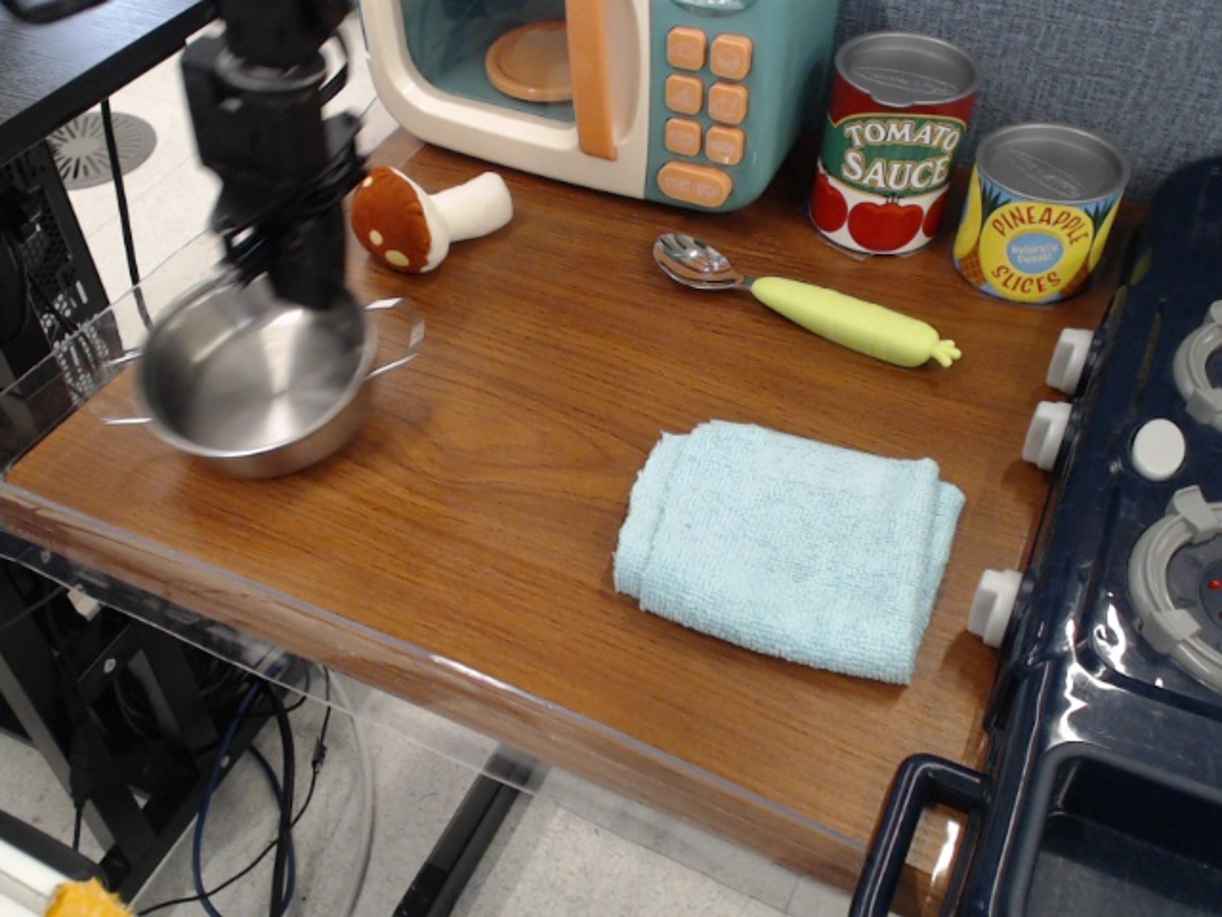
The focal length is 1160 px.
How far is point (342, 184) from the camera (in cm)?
48.8
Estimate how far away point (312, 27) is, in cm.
43.1
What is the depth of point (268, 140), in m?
0.449
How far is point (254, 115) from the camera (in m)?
0.443
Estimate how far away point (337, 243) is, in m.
0.500
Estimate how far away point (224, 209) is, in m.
0.444
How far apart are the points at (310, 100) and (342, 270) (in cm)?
8.3
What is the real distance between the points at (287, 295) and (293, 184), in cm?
6.3
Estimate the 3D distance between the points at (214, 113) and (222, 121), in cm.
0.4
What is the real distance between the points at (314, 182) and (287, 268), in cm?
4.6
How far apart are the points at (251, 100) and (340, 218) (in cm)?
6.6
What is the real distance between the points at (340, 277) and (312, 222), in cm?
4.4
